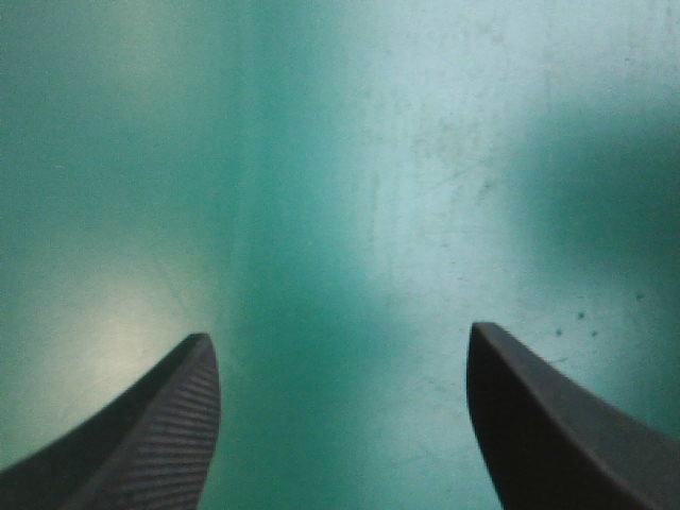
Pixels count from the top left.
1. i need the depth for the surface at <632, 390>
0.255 m
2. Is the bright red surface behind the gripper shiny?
It's somewhat shiny, but teal-green, not red
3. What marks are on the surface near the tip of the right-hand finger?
A few small dark spots
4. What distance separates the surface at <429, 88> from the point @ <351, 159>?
0.056 m
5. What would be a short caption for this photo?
Two dark gripper fingers before a teal surface
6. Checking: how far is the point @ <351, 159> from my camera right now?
0.271 m
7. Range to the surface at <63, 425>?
0.259 m
